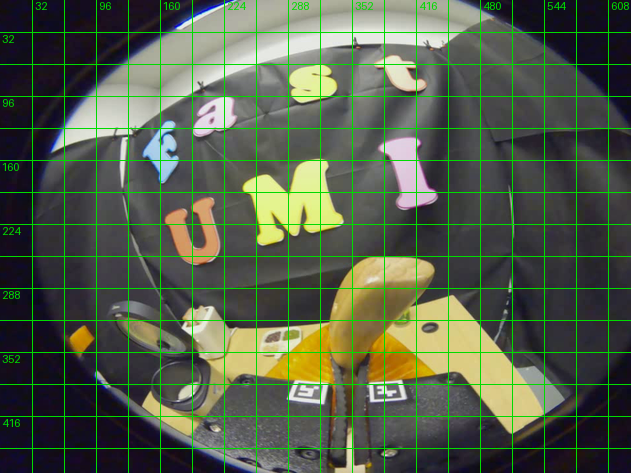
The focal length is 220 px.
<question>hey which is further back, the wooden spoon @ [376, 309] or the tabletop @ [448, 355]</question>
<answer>the tabletop</answer>
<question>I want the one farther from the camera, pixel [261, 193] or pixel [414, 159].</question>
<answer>pixel [261, 193]</answer>
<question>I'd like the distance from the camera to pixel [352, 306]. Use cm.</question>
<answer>7.9 cm</answer>
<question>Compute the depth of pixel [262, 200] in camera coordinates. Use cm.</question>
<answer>82.1 cm</answer>
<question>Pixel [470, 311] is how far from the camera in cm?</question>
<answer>75.6 cm</answer>
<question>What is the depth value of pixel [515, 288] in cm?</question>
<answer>63.4 cm</answer>
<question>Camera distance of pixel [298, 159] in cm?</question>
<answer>77.9 cm</answer>
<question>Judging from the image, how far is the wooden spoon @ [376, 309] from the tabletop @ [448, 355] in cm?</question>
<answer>54.2 cm</answer>
